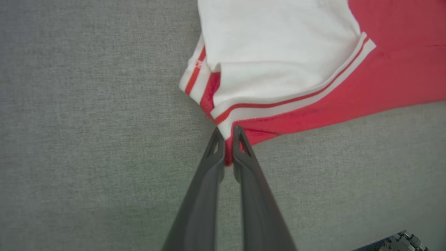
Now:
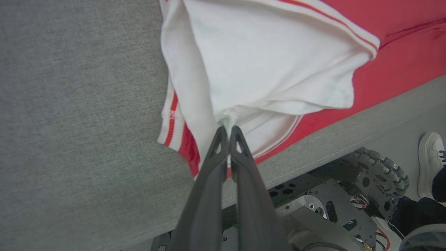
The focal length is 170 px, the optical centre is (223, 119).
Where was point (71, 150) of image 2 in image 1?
[105, 224]
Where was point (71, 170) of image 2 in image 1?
[100, 243]
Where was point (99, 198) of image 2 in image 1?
out of view
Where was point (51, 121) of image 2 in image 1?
[92, 195]
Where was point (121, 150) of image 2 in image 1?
[150, 231]
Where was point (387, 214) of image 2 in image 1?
out of view
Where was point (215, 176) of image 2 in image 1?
on the gripper
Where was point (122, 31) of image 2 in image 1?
[174, 118]
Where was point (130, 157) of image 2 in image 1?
[157, 238]
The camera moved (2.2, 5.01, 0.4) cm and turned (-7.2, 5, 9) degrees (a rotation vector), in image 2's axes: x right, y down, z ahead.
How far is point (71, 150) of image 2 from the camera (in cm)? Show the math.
In image 1: (105, 224)
Lens distortion: too large to triangulate
Depth: about 11.0 cm
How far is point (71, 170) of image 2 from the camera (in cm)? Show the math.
In image 1: (100, 243)
Lens distortion: too large to triangulate
Depth: about 11.1 cm
